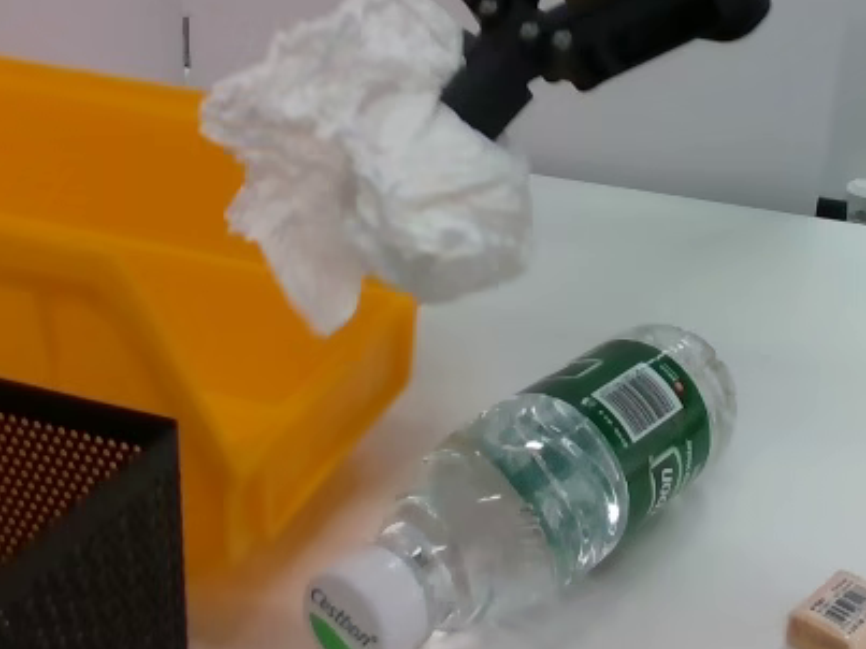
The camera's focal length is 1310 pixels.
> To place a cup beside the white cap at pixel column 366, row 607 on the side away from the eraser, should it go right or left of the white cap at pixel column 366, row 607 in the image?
left
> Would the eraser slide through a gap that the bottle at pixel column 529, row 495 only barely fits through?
yes
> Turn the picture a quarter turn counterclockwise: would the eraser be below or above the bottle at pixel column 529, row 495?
above
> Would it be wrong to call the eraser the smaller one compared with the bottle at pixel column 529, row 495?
no
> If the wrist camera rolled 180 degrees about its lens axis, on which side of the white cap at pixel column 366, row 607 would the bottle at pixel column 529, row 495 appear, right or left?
left
